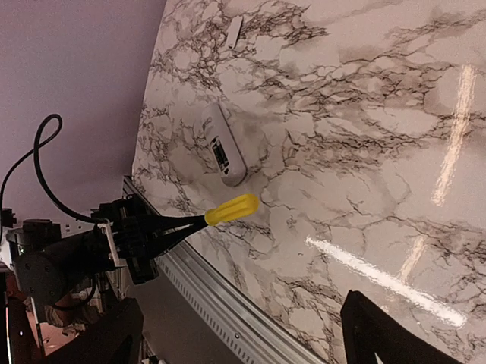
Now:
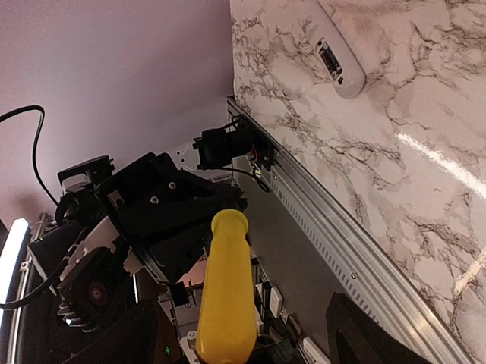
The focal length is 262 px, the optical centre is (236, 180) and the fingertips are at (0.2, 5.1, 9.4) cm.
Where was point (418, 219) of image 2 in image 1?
[286, 279]
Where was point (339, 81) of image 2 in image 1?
[225, 172]
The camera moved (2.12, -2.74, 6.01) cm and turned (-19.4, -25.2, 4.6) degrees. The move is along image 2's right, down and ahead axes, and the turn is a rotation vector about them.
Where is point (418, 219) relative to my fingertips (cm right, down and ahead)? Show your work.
Same point in image 1: (286, 279)
Lens distortion: large, but it has little effect on this depth
With the camera's turn undone = (286, 279) rotated by (19.4, 25.2, -4.6) degrees = (424, 185)
Parallax in y = 185 − 219 = -34 px
Pixels from centre = 185 − 180 = 5 px
Depth = (focal length × move down − pixels from centre × move ahead) / parallax = (262 × (-2.74) − 5 × 6.01) / (-34) = (-717.88 − 30.05) / (-34) = -747.93 / (-34) = 22.0 cm
Right of the camera ≈ 18.4 cm
Down from the camera ≈ 4.0 cm
Offset = (right, down, depth) − fingertips = (18.4, 4.0, 22.0) − (0.2, 5.1, 9.4) = (18.2, -1.1, 12.6) cm
Between the fingers? no
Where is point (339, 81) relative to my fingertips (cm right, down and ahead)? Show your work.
Same point in image 1: (225, 172)
Lens distortion: too large to triangulate
Estimated depth ≈ 26.7 cm
Right of the camera ≈ 11.7 cm
Down from the camera ≈ -11.2 cm
Offset = (right, down, depth) − fingertips = (11.7, -11.2, 26.7) − (0.2, 5.1, 9.4) = (11.5, -16.3, 17.3) cm
Between the fingers? no
